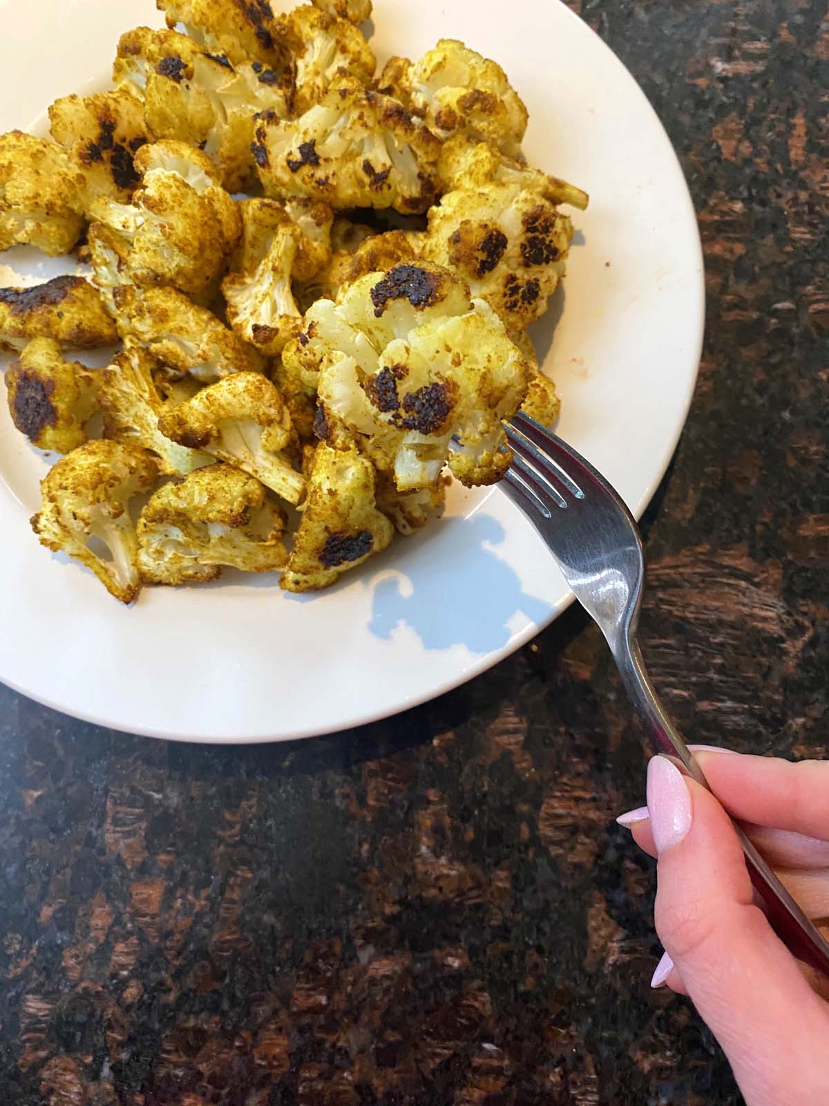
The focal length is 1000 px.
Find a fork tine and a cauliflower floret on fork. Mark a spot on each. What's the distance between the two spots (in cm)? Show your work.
Fork tine: pixel (539, 455), depth ≈ 30.0 cm
Cauliflower floret on fork: pixel (414, 375), depth ≈ 25.4 cm
Offset across the image ≈ 4.1 cm
Depth offset = 30.0 - 25.4 = 4.6 cm
Distance = √(offset across the image² + depth offset²) = √(4.1² + 4.6²) = 6.2 cm
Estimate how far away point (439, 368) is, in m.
0.25
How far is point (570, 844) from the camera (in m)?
0.35
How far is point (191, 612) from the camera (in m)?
0.34
